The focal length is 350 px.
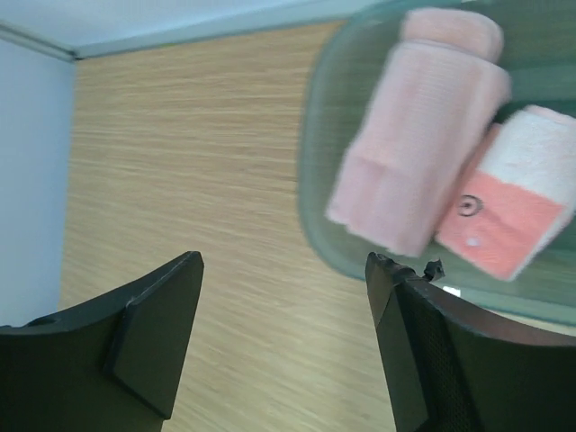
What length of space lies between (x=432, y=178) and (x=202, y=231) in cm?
35.2

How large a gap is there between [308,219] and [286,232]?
0.04 metres

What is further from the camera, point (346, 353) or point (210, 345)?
point (210, 345)

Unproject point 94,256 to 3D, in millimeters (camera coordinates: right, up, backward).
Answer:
(-385, -82, -692)

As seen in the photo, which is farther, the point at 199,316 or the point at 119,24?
the point at 119,24

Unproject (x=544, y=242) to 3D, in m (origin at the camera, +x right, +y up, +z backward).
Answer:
(0.190, -0.020, -0.260)

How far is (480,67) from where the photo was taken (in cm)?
26.9

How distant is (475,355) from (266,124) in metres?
0.43

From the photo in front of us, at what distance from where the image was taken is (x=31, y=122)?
28.85 inches

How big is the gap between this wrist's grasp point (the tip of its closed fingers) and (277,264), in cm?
31.6

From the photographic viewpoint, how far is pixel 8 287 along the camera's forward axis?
74.8 centimetres

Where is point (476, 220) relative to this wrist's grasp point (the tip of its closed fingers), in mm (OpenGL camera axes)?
(153, 14, -132)

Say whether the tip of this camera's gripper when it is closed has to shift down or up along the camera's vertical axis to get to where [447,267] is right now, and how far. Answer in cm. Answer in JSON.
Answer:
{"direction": "down", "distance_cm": 3.4}

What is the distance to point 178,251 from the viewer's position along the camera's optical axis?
563 millimetres

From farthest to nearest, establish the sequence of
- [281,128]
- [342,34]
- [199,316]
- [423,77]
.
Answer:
[199,316], [281,128], [342,34], [423,77]

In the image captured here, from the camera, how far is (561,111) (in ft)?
0.98

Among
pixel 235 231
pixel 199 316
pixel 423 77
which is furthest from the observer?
pixel 199 316

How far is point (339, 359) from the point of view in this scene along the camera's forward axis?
41.7cm

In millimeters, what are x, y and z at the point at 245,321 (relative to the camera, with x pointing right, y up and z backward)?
(-62, -149, -493)

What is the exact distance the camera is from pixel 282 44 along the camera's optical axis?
454 mm

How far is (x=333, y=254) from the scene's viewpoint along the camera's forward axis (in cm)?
41.8

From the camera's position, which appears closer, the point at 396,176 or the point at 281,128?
the point at 396,176

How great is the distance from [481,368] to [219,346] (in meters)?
0.51

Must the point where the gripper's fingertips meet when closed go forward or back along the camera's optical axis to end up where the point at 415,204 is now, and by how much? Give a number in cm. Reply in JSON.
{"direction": "forward", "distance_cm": 15.1}

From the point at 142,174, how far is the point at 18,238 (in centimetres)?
37.7

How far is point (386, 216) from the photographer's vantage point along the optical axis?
307mm

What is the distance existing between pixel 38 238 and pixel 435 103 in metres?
0.85
